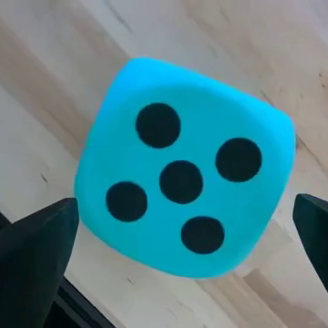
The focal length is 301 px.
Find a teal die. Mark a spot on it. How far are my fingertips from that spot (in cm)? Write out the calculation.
Where the fingertips would meet: at (194, 213), depth ≈ 10.9 cm
Teal die: at (180, 183), depth ≈ 11.8 cm
Forward = object depth − fingertip depth = 11.8 − 10.9 = 0.9 cm
Right of the fingertips ≈ -0.5 cm
Down from the fingertips ≈ -1.0 cm
Total distance = √(forward² + right² + down²) = √(0.9² + (-0.5)² + (-1.0)²) = 1.4 cm
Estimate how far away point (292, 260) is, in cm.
20.1
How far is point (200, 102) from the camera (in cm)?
11.5
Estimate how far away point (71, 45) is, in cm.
18.8
